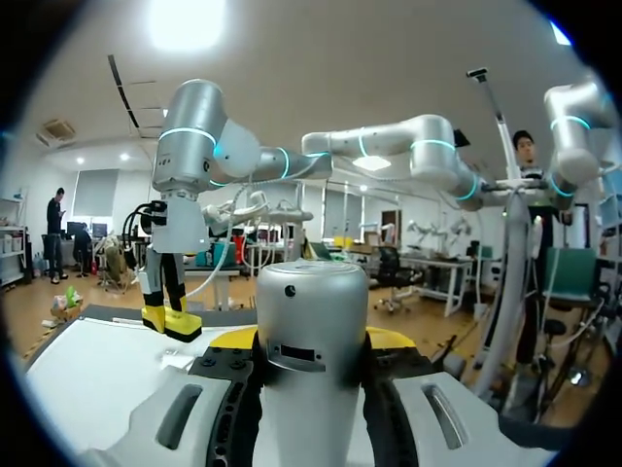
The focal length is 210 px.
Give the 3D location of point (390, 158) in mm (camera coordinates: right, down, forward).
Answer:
(1437, -1608, 3581)

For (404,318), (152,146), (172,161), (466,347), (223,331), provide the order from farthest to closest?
(152,146) > (404,318) > (466,347) > (223,331) > (172,161)

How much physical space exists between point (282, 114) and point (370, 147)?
2469 mm

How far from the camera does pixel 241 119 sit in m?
2.481

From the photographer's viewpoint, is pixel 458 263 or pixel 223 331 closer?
pixel 223 331

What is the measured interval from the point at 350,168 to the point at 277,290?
4.672 metres

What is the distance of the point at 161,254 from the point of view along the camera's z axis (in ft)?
0.781

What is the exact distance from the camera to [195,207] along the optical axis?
26.3 centimetres

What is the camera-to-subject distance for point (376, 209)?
4981mm

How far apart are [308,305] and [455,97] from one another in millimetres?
2650

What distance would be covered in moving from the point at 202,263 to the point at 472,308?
336.2 centimetres

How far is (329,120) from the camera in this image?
2.532 meters

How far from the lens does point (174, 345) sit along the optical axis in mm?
281

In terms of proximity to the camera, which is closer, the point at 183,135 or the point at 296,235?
the point at 183,135

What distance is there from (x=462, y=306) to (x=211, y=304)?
3.601 m

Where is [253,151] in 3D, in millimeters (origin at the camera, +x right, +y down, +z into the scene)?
(-121, -173, 357)

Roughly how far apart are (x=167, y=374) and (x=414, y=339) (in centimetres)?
211.5

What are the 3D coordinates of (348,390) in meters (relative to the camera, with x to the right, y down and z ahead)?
(0.015, 0.068, 0.075)

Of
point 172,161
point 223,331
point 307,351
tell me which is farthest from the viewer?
point 223,331

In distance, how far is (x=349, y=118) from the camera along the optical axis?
2.429 m

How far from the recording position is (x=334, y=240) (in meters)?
4.976

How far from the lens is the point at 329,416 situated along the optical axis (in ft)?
0.227
